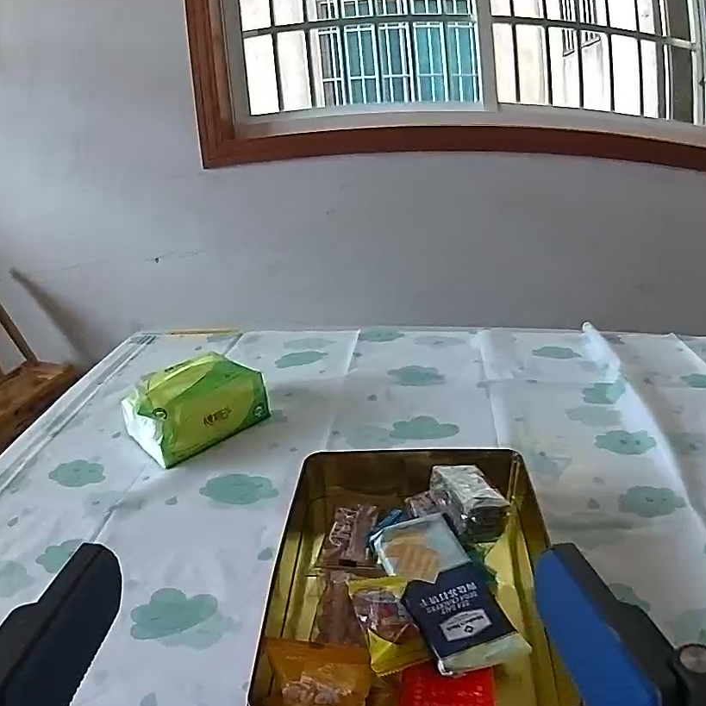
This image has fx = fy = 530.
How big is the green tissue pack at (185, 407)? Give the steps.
True size ≈ 15.3 cm
Edge pixels: (130, 435), (258, 371)
Apparent size = √((258 - 130)² + (435 - 371)²) = 143 px
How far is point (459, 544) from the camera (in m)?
0.343
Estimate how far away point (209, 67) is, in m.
1.186
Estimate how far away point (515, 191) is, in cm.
121.8
